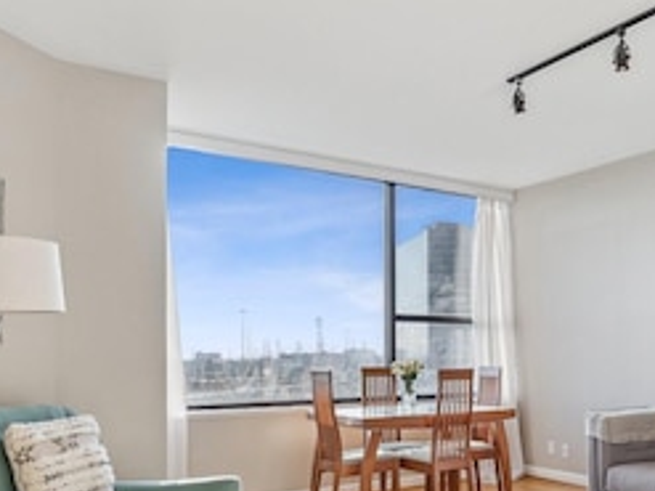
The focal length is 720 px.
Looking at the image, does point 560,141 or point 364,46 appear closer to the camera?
point 364,46

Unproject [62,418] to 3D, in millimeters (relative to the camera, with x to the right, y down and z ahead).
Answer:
(-1092, 771, 3430)

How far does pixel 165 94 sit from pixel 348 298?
214 centimetres

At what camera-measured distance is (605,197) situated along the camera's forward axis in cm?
547

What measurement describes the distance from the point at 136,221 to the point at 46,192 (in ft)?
1.35

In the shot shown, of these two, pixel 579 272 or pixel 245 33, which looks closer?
pixel 245 33

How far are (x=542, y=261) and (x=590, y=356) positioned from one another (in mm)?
1007

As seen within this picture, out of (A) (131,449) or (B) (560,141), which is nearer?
(A) (131,449)

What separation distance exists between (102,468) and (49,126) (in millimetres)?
1783

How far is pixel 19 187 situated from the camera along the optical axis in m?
3.92

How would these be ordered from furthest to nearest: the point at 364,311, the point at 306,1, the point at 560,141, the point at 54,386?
the point at 364,311
the point at 560,141
the point at 54,386
the point at 306,1

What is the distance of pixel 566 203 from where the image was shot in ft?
19.3

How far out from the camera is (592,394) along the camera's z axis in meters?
5.38

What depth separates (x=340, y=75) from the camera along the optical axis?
4.10 metres

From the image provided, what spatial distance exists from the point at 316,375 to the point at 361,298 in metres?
1.34

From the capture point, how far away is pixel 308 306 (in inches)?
227

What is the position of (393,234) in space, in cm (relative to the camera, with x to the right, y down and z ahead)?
(57, -7, 605)

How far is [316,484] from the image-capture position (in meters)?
4.73

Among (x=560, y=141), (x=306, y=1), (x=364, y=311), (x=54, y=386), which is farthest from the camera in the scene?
(x=364, y=311)

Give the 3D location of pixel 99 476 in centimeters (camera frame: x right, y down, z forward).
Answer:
(-88, 94, 311)

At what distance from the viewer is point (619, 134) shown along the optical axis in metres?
4.73

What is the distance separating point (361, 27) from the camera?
3.52 m

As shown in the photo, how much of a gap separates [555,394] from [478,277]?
1225mm
